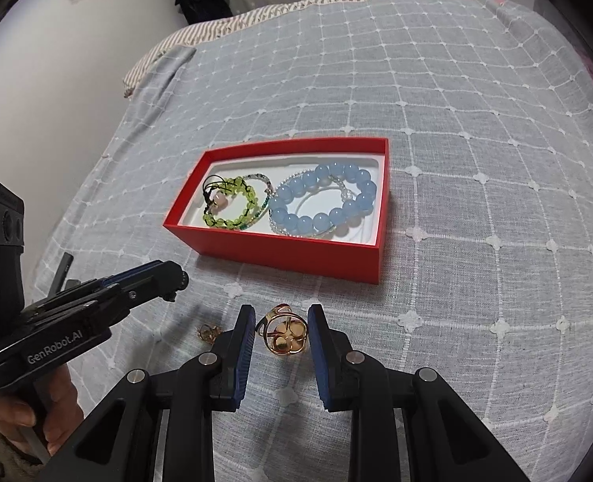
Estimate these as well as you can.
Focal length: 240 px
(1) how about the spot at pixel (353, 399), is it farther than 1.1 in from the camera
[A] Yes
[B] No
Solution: A
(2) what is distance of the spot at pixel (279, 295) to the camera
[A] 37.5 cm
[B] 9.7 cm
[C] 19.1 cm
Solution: C
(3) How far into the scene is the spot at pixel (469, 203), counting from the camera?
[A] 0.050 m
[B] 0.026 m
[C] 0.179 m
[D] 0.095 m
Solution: C
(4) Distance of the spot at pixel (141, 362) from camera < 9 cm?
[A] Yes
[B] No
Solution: B
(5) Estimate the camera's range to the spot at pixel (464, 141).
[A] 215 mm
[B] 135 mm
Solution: A
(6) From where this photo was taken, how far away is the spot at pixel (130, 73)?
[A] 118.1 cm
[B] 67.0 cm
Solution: B
